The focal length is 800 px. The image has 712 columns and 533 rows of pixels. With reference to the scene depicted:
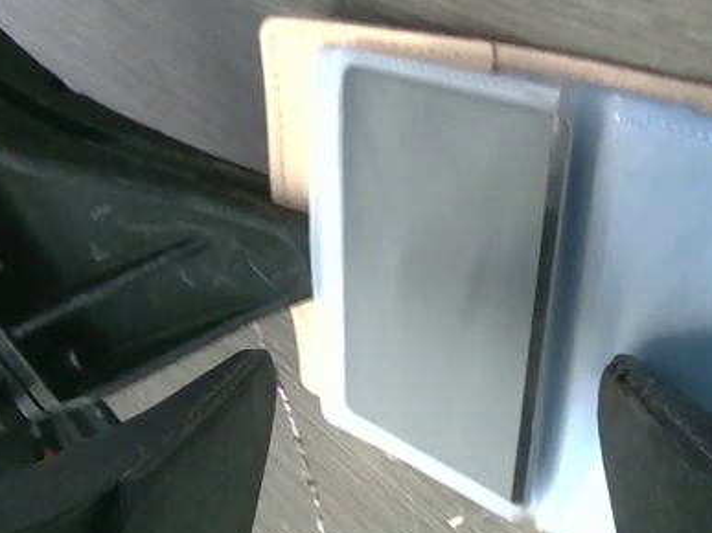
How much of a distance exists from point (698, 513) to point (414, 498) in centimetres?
13.8

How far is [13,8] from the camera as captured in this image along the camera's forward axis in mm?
350

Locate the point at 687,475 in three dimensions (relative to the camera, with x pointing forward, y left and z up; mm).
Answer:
(91, -40, -25)

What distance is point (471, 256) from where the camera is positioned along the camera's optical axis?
154 millimetres

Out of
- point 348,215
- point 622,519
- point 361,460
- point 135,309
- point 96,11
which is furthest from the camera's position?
point 96,11

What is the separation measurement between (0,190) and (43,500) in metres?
0.117

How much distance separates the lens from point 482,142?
0.478 ft

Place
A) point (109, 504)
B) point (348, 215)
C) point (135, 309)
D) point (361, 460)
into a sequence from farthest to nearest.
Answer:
point (361, 460)
point (135, 309)
point (348, 215)
point (109, 504)

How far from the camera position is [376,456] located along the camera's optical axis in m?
0.227

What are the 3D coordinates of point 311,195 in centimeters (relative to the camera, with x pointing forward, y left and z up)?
(18.1, 0.9, 1.6)

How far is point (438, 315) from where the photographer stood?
0.540ft

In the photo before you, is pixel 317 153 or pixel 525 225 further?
pixel 317 153

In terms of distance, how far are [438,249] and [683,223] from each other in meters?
0.051

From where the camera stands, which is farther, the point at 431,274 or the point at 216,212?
the point at 216,212

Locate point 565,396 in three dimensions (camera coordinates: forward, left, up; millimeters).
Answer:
(153, -42, -26)

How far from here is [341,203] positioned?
173mm

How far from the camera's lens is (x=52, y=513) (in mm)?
76

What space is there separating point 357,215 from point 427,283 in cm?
2.2

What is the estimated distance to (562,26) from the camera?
0.460 feet

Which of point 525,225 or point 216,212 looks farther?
point 216,212

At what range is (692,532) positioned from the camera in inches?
3.52

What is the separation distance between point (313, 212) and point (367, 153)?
0.022m

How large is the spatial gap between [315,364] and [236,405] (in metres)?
0.082
